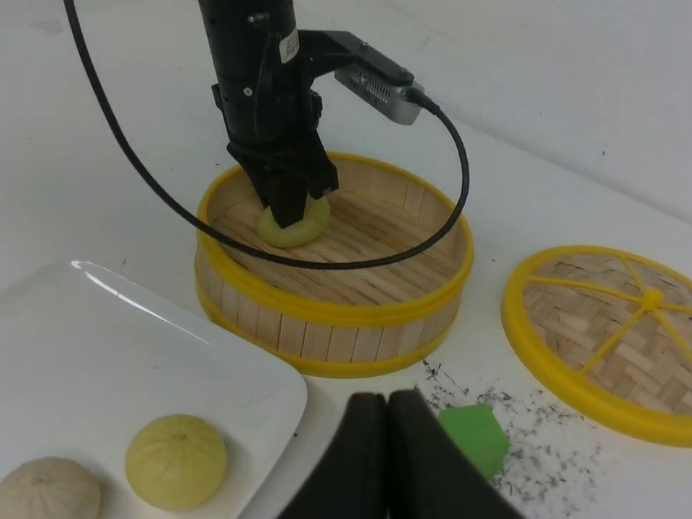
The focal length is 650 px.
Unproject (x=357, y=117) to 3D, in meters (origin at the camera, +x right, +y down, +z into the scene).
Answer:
(0.014, -0.178, 0.827)

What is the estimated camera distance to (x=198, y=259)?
0.502 meters

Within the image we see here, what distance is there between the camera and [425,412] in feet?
0.337

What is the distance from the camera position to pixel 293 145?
0.444 m

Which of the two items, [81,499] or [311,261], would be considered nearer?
[81,499]

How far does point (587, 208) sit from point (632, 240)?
63mm

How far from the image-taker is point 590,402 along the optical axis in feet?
1.560

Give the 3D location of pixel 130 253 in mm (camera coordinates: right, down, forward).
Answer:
(-181, -5, 553)

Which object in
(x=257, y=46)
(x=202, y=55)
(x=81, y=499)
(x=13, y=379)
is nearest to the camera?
(x=81, y=499)

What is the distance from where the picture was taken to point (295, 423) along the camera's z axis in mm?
407

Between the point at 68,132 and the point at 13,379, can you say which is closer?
the point at 13,379

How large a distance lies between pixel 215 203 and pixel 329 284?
0.115m

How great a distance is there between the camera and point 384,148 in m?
0.772

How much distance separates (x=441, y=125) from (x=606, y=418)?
47.4cm

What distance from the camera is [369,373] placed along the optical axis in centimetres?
47.8

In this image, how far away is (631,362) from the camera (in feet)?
1.627

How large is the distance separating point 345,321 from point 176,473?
0.482 ft

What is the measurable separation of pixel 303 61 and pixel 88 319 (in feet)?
0.785

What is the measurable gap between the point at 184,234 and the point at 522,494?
1.157ft

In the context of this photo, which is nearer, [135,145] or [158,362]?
[158,362]

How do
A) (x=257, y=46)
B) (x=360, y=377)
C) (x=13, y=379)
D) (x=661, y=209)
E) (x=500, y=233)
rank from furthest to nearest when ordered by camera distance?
(x=661, y=209), (x=500, y=233), (x=360, y=377), (x=13, y=379), (x=257, y=46)

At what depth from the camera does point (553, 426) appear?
47.0 centimetres

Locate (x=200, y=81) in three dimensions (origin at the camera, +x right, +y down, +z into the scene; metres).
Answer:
(-0.186, -0.227, 0.846)
